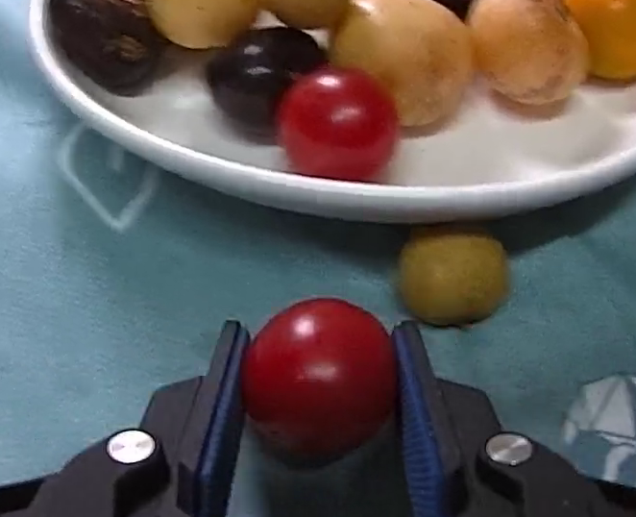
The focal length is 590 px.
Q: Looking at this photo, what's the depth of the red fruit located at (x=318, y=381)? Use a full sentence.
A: By my estimate, the red fruit located at (x=318, y=381) is 104 mm from the camera.
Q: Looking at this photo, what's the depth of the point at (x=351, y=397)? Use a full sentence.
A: By my estimate, the point at (x=351, y=397) is 105 mm from the camera.
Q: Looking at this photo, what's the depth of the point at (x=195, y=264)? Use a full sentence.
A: By my estimate, the point at (x=195, y=264) is 157 mm from the camera.
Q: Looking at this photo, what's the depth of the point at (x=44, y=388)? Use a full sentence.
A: By my estimate, the point at (x=44, y=388) is 136 mm from the camera.
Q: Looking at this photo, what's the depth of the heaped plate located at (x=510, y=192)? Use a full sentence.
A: By my estimate, the heaped plate located at (x=510, y=192) is 125 mm from the camera.
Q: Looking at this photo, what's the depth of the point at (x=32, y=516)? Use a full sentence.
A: By my estimate, the point at (x=32, y=516) is 72 mm from the camera.
